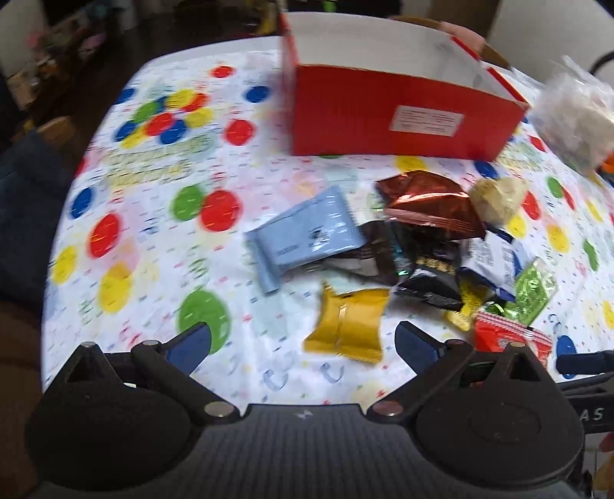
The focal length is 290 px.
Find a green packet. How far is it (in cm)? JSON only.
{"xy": [536, 285], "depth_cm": 21.5}
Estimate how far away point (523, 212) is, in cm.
28.1
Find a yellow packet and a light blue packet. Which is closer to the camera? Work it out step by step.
Yellow packet: pixel (348, 323), depth ~ 19.5 cm
Light blue packet: pixel (316, 229), depth ~ 21.8 cm
Compare the depths: 19.5 < 21.8
Closer to the camera: yellow packet
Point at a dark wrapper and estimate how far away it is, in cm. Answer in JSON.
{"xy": [429, 201], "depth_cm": 20.1}
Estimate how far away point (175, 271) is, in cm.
22.9
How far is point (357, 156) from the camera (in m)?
0.299
